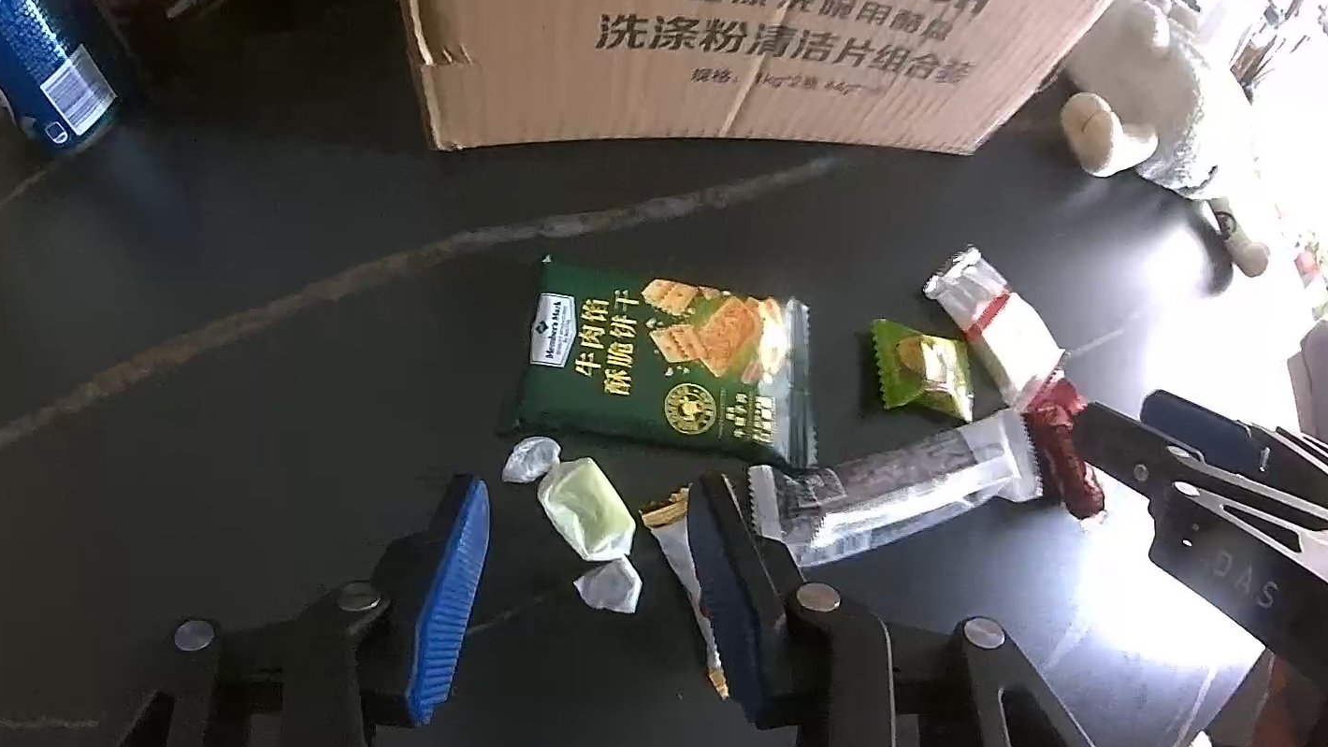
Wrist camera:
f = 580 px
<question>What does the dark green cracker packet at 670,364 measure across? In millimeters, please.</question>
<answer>47 mm</answer>
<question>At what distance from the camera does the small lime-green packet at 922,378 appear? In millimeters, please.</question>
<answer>158 mm</answer>
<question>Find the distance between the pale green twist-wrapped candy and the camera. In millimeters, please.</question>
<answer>142 mm</answer>
